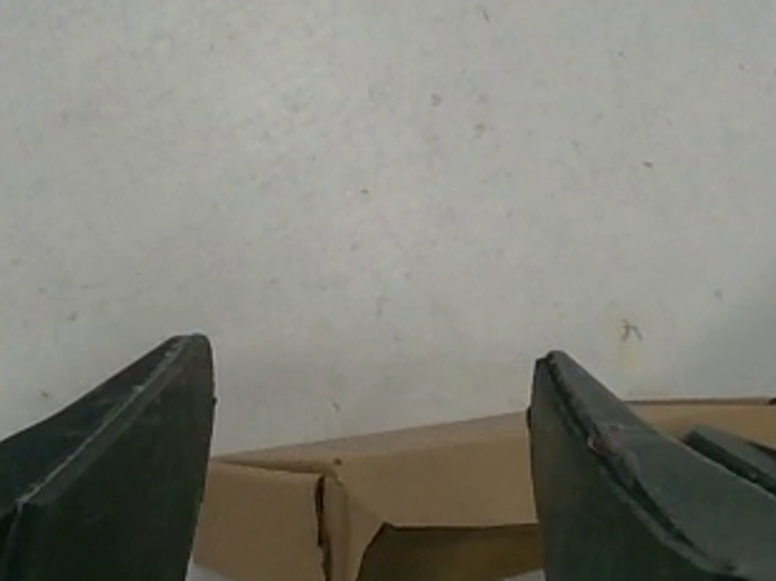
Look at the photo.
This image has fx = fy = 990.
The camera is 0.25 m above the work surface.
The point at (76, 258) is 0.00 m above the work surface.
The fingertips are 0.11 m off the work surface.
